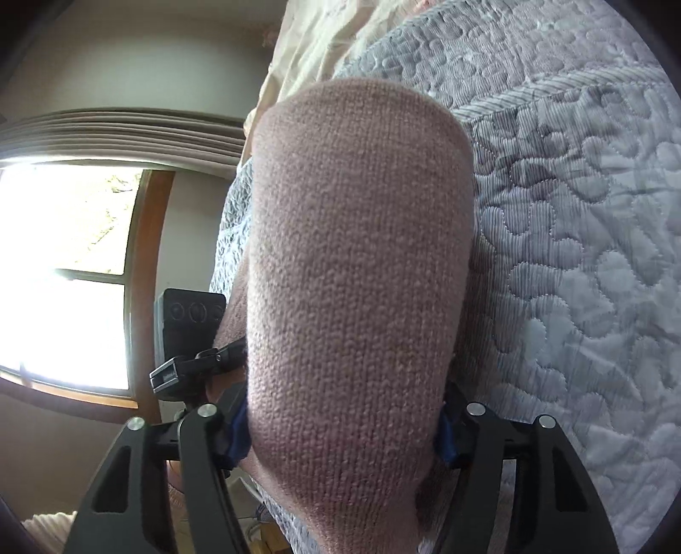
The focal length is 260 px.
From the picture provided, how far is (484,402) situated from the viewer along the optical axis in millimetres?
122

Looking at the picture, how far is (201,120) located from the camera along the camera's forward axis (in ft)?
3.132

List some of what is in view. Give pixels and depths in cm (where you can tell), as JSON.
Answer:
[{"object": "bright window", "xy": [72, 273]}, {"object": "garment", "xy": [353, 277], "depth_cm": 7.5}, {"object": "plain quilted bedspread", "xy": [575, 256]}]

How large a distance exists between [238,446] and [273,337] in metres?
0.042

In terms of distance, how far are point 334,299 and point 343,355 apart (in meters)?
0.016

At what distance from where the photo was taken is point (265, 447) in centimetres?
7.7

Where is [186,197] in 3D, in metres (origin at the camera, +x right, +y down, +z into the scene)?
(-0.769, -0.462, 1.084)

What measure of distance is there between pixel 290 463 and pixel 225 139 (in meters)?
1.360

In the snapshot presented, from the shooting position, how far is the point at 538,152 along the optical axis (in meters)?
0.101

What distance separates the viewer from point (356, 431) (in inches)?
2.83

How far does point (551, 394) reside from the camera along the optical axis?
0.287 feet

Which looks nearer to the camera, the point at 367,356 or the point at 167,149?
the point at 367,356

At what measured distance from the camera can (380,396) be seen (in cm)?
7.4

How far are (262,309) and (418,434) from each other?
0.068 m

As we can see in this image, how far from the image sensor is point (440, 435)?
79 millimetres

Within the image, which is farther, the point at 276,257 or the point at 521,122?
the point at 521,122

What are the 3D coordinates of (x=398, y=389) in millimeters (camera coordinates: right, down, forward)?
(18, 30, 74)

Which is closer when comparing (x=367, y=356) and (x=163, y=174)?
(x=367, y=356)
